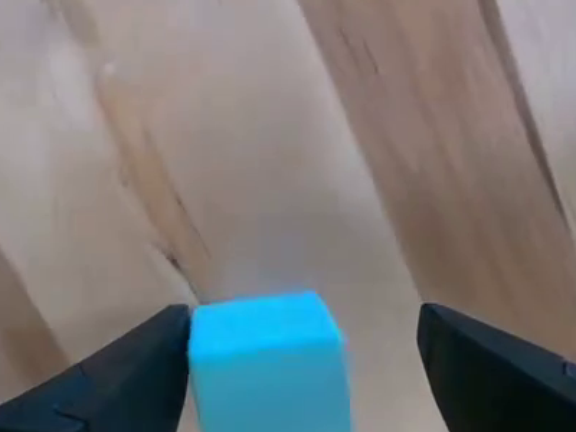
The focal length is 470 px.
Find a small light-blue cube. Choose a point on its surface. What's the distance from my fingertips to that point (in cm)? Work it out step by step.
Where the fingertips would meet: pixel (312, 323), depth ≈ 10.9 cm
Small light-blue cube: pixel (270, 379), depth ≈ 9.0 cm
Ahead = object depth - fingertip depth = 9.0 - 10.9 = -1.9 cm
Right of the fingertips ≈ -1.0 cm
Down from the fingertips ≈ 0.8 cm
Distance = sqrt(ahead^2 + right^2 + down^2) = sqrt((-1.9)^2 + (-1.0)^2 + 0.8^2) = 2.3 cm
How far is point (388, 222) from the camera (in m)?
0.12
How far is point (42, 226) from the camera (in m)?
0.11
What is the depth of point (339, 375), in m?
0.09
